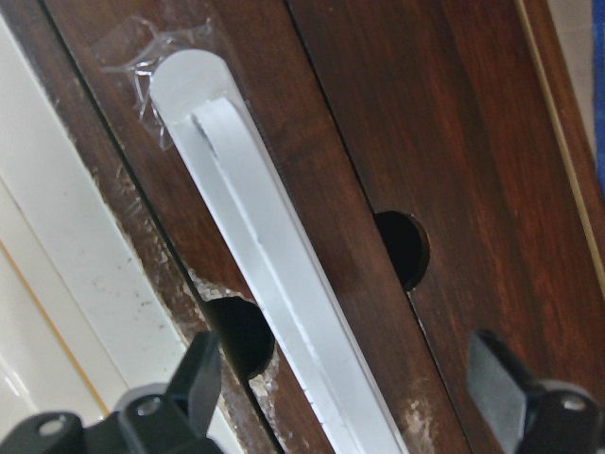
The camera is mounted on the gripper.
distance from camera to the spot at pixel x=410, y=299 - 0.20 metres
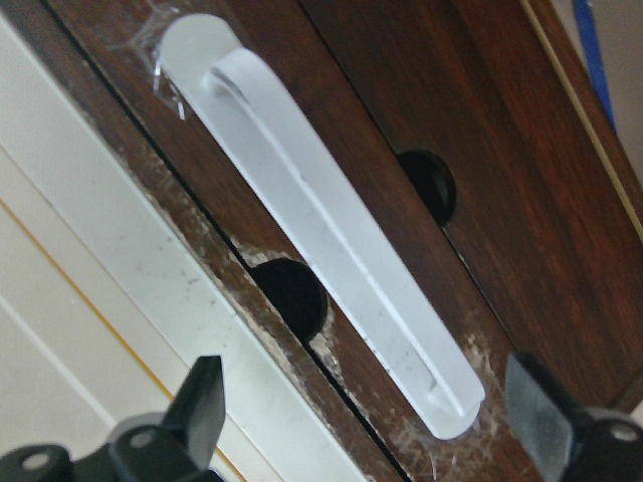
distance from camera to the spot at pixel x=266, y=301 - 0.19 metres
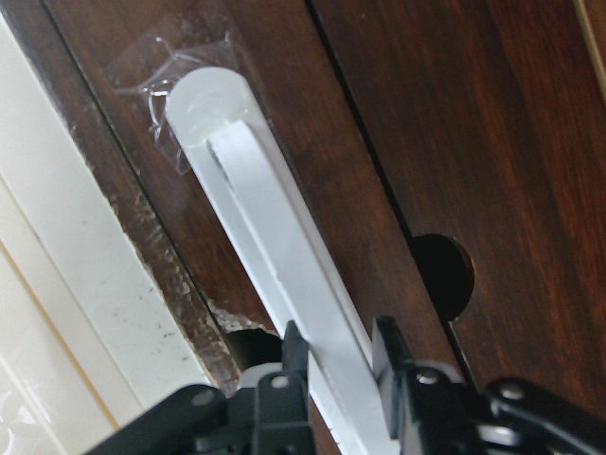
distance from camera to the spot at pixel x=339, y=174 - 0.17 metres
